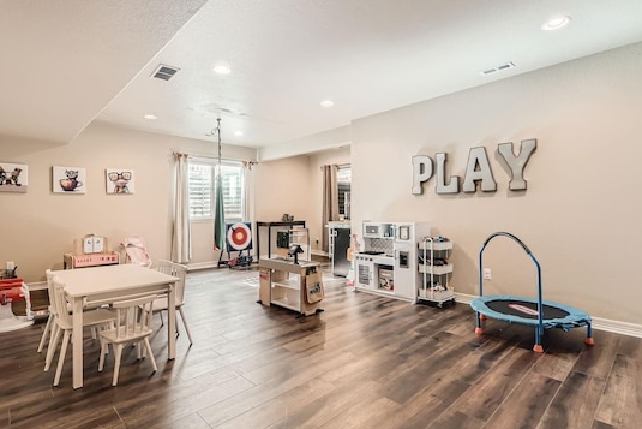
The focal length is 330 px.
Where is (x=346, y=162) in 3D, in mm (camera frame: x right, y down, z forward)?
(610, -1276, 8229)

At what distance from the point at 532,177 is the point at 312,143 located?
13.3 ft

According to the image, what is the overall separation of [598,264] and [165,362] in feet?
14.1

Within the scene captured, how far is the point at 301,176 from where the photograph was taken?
9031 mm

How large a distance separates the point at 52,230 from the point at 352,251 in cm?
498

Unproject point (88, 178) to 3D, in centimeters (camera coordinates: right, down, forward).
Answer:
(-409, -63, 570)

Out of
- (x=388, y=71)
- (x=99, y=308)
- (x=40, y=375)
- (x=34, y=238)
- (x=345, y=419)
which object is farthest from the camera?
(x=34, y=238)

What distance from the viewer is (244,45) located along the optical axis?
3007 millimetres

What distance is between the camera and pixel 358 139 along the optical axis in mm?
5681

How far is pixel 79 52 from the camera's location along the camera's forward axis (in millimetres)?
2301

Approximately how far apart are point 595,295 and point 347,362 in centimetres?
278

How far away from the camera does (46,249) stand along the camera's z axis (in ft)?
17.4

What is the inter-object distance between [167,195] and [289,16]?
508 centimetres

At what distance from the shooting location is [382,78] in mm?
3910

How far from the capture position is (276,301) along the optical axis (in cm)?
442

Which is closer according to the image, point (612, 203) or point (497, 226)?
point (612, 203)

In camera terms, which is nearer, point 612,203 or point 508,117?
point 612,203

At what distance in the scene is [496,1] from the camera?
2.49 metres

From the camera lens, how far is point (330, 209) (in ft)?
27.6

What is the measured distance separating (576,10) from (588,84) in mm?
1215

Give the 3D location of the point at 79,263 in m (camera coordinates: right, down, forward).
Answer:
(-3.76, 0.76, 5.07)

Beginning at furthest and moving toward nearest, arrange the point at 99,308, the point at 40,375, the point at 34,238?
1. the point at 34,238
2. the point at 99,308
3. the point at 40,375

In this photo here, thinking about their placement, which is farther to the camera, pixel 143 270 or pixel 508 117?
pixel 508 117
